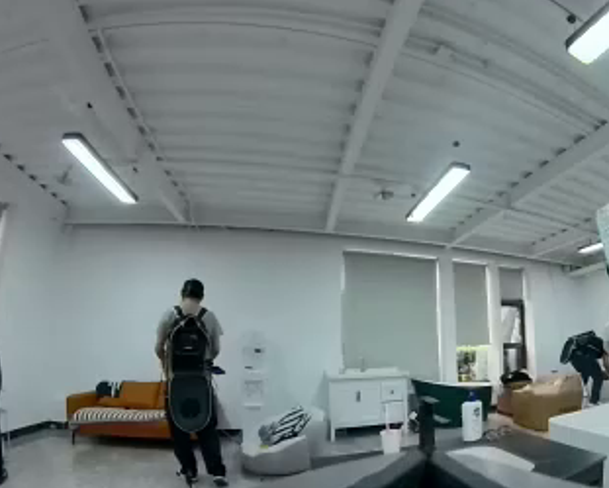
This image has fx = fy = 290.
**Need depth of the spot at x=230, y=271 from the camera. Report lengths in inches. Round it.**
160 inches

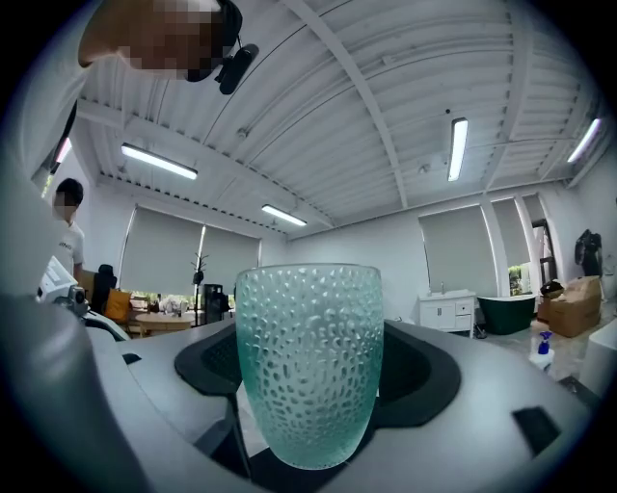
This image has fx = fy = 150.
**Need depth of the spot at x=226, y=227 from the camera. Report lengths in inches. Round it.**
136 inches

